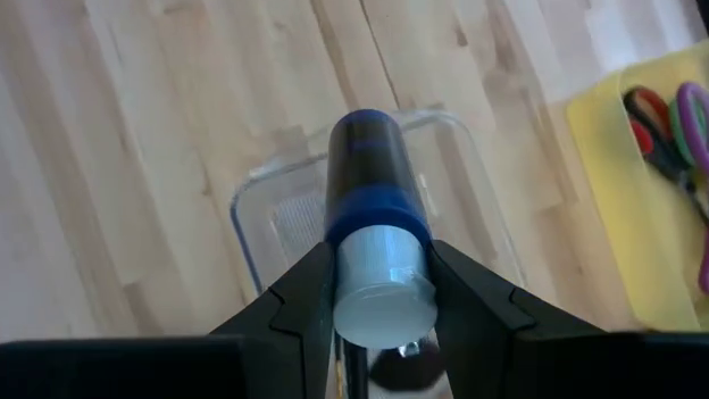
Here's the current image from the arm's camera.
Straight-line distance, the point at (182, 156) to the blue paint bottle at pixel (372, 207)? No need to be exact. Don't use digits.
Two hundred fifty-three millimetres.

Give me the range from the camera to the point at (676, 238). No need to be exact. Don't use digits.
Three hundred seventy-four millimetres.

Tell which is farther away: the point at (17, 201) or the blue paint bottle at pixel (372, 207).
The point at (17, 201).

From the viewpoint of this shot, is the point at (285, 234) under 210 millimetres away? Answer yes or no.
No.

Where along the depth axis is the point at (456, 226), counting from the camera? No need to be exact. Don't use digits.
Three hundred forty-one millimetres.

